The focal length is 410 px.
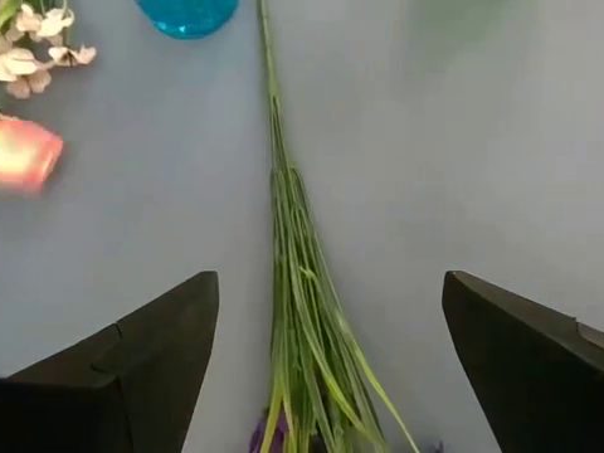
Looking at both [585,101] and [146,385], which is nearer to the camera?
[146,385]

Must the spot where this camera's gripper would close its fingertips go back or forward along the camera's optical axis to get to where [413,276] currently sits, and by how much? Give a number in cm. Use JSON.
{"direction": "forward", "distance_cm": 11.1}

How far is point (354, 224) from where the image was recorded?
229 millimetres

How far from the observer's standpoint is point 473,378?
93 mm

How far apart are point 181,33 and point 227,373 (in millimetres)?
203

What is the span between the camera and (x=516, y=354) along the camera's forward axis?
0.250 ft

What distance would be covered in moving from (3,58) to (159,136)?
0.10 meters

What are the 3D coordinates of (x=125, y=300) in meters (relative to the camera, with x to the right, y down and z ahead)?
(-0.104, 0.043, 0.240)

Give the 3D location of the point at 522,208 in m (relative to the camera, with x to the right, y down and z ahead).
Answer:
(0.118, -0.010, 0.218)

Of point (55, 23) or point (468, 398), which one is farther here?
point (55, 23)

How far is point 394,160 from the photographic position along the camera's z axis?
0.757 feet

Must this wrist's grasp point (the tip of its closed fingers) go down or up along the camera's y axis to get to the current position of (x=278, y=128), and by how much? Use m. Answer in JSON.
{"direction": "up", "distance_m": 0.075}

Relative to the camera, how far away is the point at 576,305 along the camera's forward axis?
20.8 cm

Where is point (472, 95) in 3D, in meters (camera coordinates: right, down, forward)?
(0.096, -0.074, 0.230)

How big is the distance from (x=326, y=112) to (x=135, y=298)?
0.16m

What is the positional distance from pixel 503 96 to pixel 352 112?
84mm

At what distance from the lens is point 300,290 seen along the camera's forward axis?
0.21 meters

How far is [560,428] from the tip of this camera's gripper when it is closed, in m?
0.06

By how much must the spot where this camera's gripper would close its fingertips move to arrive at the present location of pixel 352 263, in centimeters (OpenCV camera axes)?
(1.7, 0.2, 11.7)

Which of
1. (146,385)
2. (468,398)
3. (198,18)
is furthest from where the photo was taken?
(198,18)

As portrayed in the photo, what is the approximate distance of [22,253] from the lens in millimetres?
254

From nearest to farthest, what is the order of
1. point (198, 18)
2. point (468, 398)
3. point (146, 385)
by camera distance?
point (146, 385), point (468, 398), point (198, 18)

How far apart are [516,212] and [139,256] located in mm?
214

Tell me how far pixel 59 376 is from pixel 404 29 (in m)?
0.25

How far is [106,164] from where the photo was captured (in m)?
0.25

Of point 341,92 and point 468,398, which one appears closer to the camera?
point 468,398

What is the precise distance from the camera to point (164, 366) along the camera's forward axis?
74 mm
